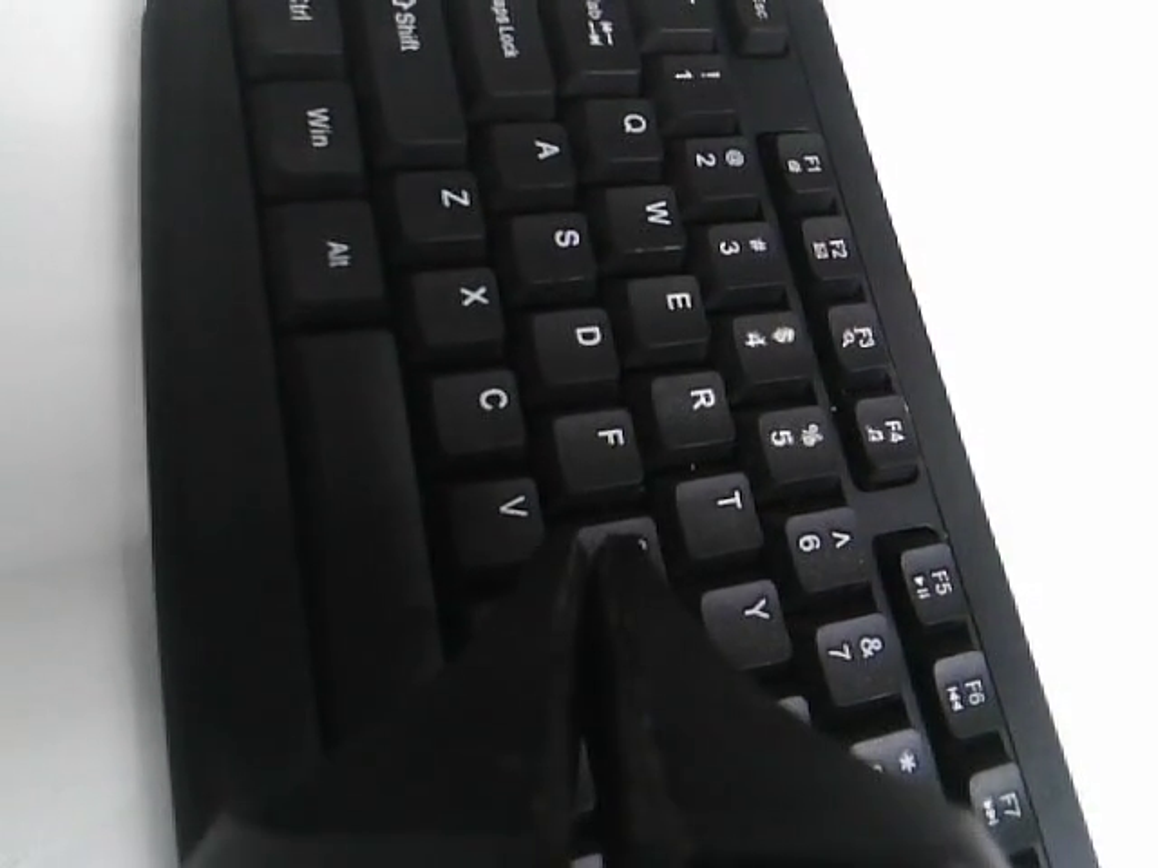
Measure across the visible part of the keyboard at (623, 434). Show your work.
Physical size ≈ 14.8 cm
Edge pixels: (149, 434), (958, 434)
Size in pixels = 958 - 149 = 809 px
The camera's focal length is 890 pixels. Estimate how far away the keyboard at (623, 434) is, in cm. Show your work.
Depth = focal length · physical size / size in pixels = 890 · 14.8 / 809 = 16.3 cm
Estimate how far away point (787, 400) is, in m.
0.170
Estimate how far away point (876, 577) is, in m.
0.163
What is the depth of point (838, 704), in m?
0.150
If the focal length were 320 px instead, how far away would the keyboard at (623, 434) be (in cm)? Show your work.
Depth = focal length · physical size / size in pixels = 320 · 14.8 / 809 = 5.9 cm
